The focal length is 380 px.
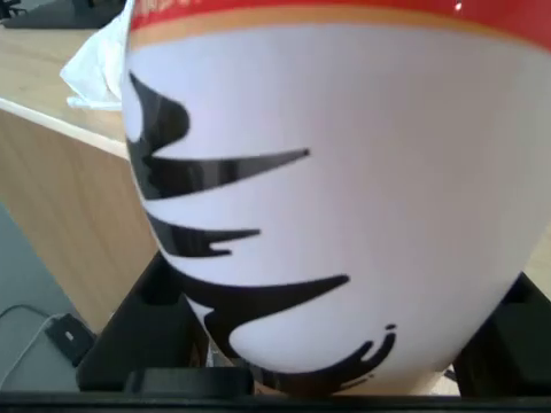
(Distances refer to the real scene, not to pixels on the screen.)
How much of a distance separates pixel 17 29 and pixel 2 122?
0.705 ft

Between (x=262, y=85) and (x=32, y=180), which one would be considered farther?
(x=32, y=180)

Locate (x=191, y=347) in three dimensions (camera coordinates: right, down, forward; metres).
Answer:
(-0.017, 0.029, 0.078)

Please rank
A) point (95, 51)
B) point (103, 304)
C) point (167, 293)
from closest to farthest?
point (167, 293) < point (95, 51) < point (103, 304)

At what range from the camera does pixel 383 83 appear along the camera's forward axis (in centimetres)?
4.7

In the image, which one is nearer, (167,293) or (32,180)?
(167,293)

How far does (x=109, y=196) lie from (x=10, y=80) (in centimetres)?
64.3

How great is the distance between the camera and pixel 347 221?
0.055 m

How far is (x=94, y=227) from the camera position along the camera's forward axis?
119.9 cm

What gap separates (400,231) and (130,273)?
4.668ft

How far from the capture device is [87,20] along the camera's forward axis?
2.713 feet

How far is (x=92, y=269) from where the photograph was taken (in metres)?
1.242

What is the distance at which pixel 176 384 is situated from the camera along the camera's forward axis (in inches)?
2.48

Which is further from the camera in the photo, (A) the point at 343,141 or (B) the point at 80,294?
(B) the point at 80,294

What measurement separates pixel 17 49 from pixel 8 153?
0.330m

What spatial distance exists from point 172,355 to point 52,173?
1.141m

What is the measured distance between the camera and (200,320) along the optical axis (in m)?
0.078

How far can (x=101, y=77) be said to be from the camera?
466 mm

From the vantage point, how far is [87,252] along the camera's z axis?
1212 millimetres

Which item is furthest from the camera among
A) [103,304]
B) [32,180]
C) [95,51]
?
[103,304]

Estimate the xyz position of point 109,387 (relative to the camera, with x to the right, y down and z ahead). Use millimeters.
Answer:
(-28, 30, 65)

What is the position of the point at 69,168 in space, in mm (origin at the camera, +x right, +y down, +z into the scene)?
(-568, -107, 1078)

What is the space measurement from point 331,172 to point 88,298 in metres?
1.397
